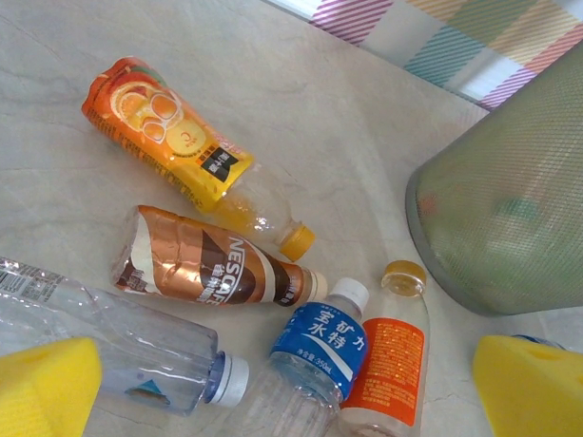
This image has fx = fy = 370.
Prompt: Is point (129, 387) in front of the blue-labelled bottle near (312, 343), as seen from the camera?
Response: Yep

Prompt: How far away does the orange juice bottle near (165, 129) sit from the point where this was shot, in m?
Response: Roughly 0.270 meters

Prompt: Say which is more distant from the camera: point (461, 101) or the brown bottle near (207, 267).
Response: Point (461, 101)

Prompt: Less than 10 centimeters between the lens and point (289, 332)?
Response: Nope

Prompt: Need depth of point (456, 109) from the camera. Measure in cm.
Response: Roughly 60.9 centimeters

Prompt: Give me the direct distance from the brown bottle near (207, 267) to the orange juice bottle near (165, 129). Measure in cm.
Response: Roughly 10.8 centimeters

